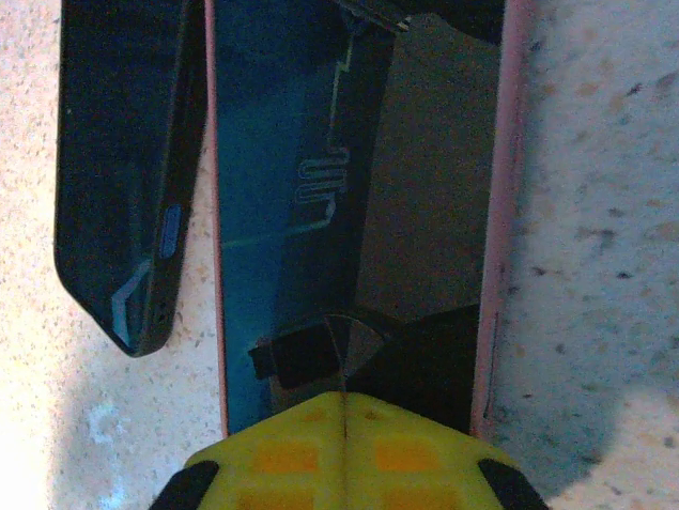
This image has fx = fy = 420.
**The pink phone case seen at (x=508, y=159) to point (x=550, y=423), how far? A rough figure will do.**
Around 2 in.

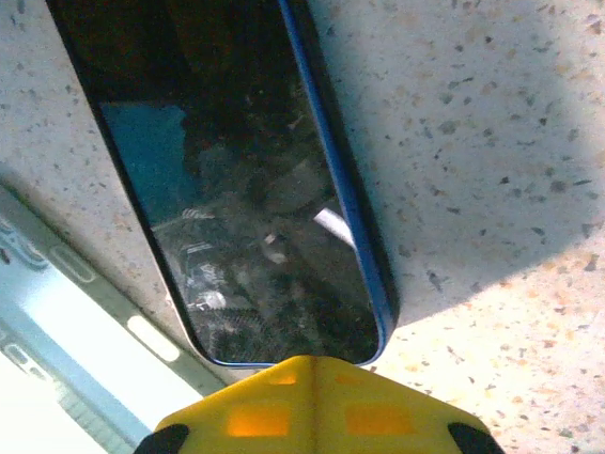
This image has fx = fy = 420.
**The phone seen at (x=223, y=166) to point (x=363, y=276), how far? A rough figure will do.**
Around 2 in.

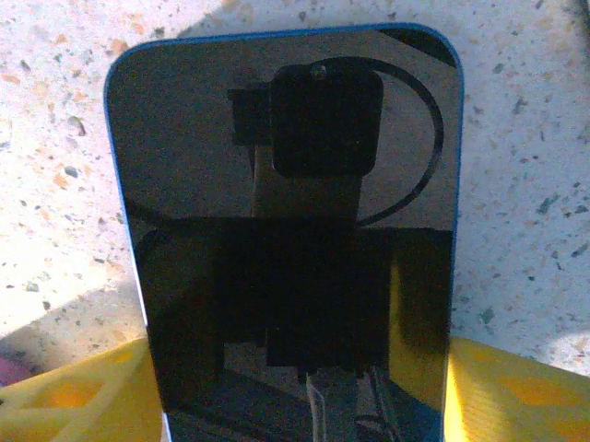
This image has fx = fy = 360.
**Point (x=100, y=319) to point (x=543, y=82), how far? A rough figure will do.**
Around 5 in.

